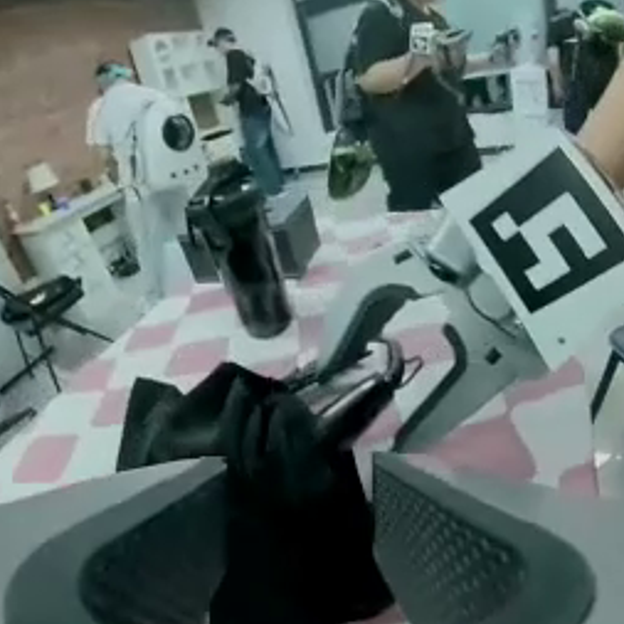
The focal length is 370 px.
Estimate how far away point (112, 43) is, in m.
2.94
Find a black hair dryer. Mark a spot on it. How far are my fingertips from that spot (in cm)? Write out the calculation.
Where the fingertips would meet: pixel (328, 444), depth ≈ 11.0 cm
Black hair dryer: pixel (228, 225), depth ≈ 37.9 cm
Ahead = object depth − fingertip depth = 37.9 − 11.0 = 26.9 cm
Right of the fingertips ≈ -8.5 cm
Down from the fingertips ≈ -10.3 cm
Total distance = √(ahead² + right² + down²) = √(26.9² + (-8.5)² + (-10.3)²) = 30.0 cm
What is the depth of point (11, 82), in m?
2.22
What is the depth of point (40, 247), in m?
2.22
